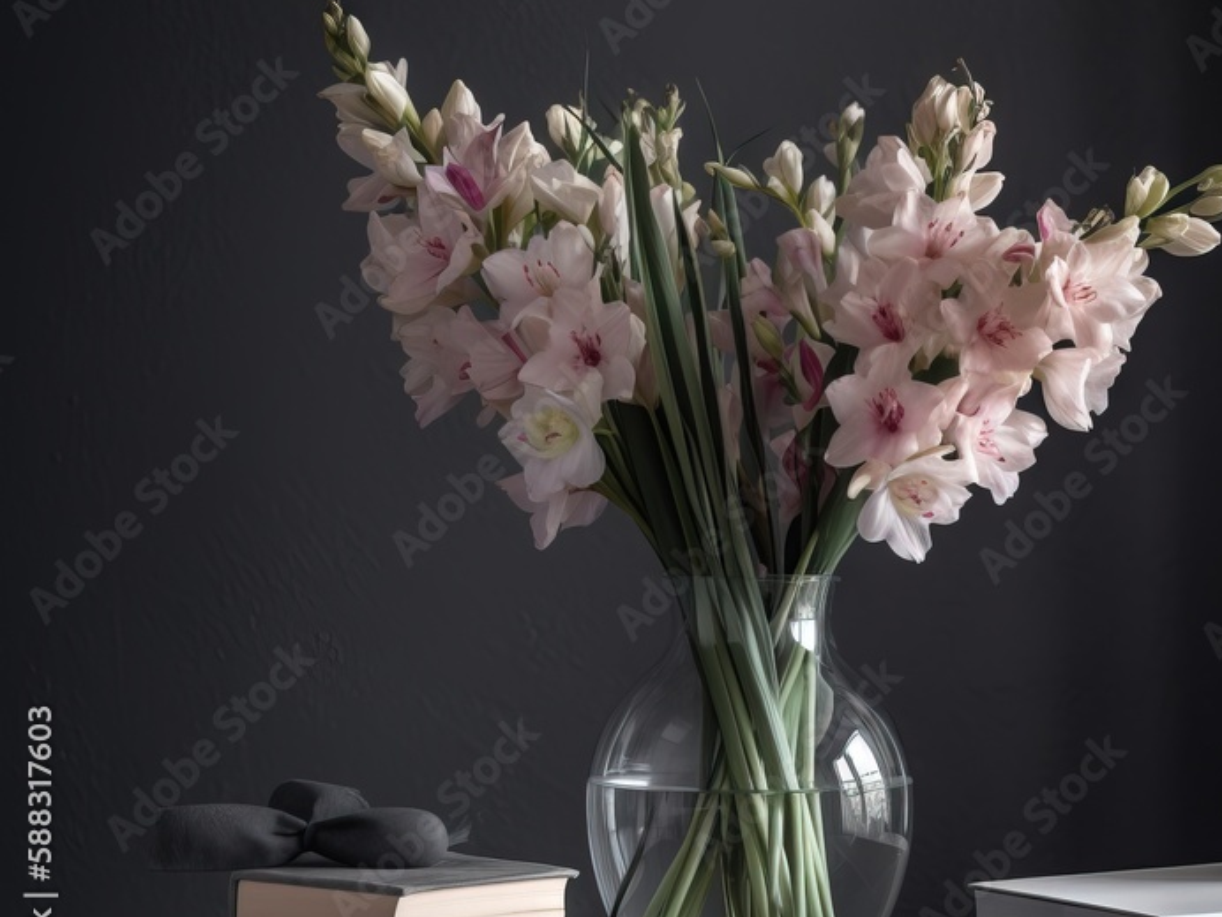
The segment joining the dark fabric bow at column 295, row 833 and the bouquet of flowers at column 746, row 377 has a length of 1 foot.
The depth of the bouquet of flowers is 5 feet.
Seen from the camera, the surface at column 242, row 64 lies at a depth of 6 feet.
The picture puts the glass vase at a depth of 5 feet.
